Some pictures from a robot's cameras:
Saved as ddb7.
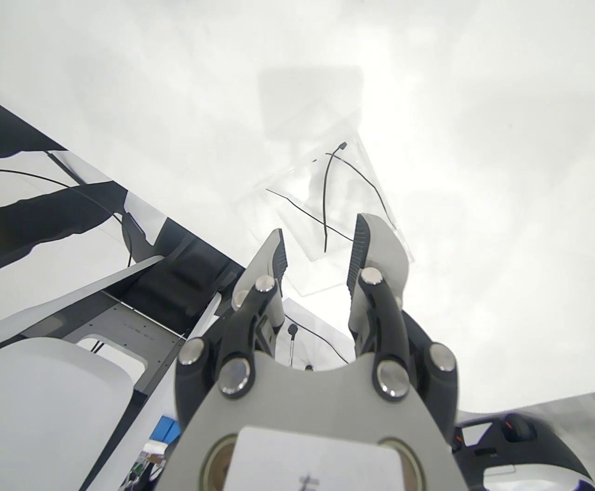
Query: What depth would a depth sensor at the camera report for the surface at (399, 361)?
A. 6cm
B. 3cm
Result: A
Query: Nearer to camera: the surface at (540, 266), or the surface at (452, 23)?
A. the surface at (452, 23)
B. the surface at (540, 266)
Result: A
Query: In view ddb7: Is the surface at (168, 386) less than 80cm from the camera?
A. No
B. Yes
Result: B
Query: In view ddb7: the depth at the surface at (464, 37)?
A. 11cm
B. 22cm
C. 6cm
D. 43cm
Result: A
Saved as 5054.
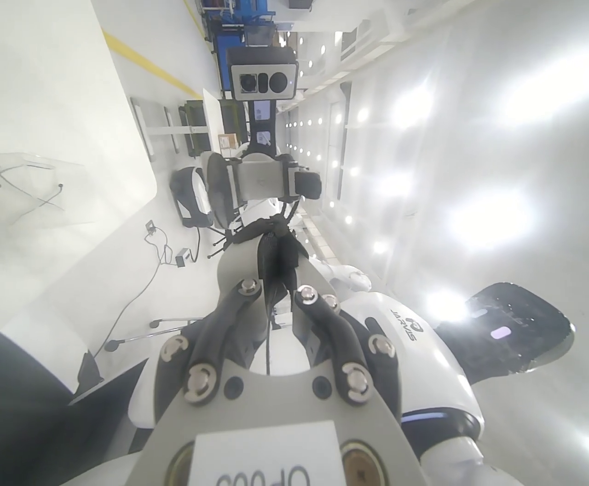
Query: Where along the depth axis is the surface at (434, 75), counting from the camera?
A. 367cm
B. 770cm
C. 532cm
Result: A
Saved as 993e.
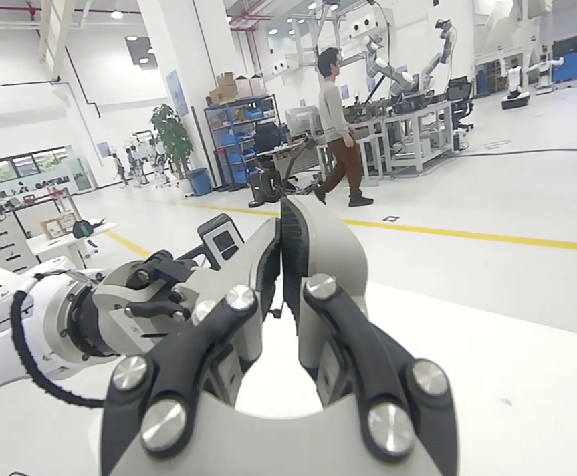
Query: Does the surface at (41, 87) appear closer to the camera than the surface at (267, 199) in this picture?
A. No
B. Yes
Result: A
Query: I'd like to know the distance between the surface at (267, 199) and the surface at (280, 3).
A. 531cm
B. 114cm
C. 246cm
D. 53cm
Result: A
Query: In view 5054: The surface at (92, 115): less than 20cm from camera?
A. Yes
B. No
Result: B
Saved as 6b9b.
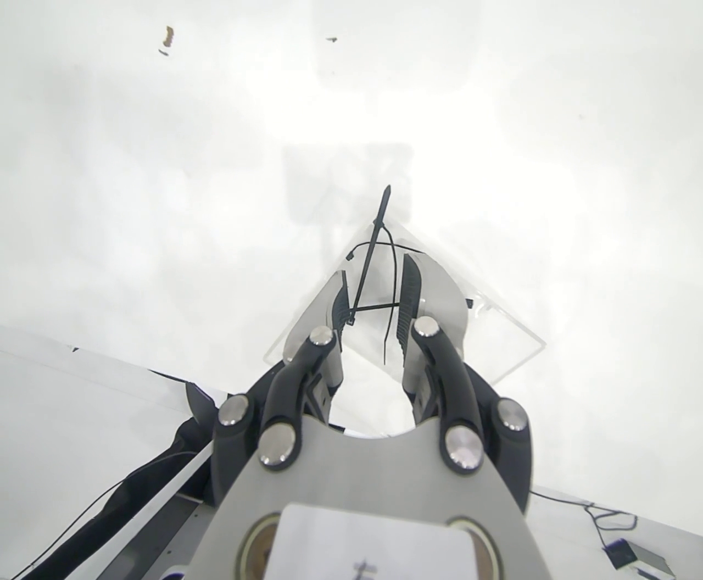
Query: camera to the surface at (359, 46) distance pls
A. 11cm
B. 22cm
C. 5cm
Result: A
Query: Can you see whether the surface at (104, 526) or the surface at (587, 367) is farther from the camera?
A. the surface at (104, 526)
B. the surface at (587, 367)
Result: A
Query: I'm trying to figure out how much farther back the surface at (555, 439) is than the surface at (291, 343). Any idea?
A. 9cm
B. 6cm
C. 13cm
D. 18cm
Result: A
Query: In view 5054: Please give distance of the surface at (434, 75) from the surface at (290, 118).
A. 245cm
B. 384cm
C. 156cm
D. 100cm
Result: B
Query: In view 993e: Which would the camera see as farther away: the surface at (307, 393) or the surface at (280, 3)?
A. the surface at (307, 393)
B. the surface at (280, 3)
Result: B
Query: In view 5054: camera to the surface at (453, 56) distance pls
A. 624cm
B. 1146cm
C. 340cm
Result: C
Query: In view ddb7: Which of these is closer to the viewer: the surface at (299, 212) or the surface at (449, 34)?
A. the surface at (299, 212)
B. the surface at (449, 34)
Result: B
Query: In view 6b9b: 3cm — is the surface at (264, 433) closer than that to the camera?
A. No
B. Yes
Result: A
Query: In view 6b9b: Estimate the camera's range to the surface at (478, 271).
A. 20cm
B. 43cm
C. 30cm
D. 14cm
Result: D
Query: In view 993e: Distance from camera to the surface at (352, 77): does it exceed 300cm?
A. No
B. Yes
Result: B
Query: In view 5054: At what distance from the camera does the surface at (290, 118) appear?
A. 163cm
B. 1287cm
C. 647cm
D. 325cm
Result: C
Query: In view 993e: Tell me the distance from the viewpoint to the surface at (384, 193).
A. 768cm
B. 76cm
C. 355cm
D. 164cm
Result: C
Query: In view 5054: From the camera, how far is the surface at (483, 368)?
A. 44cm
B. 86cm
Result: A
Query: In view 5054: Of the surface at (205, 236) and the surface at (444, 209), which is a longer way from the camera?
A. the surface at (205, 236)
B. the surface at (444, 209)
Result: B
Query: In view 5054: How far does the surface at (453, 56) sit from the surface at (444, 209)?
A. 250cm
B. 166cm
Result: A
